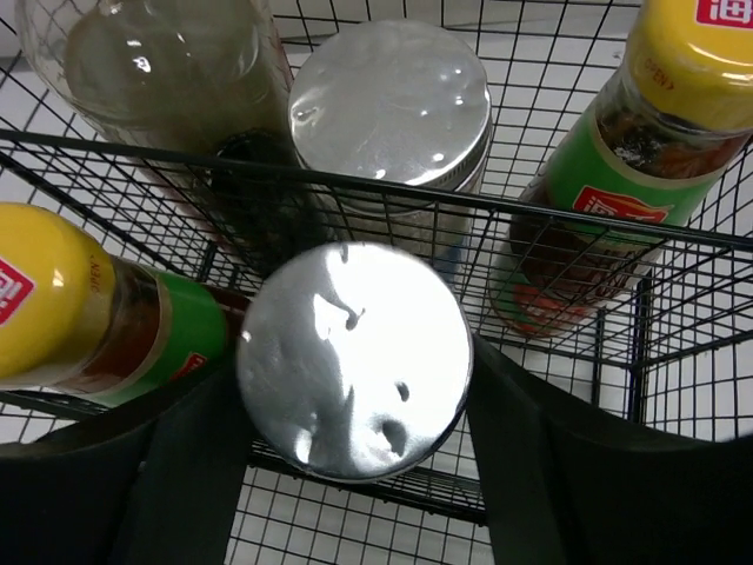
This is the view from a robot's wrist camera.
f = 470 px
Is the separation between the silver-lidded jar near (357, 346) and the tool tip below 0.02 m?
No

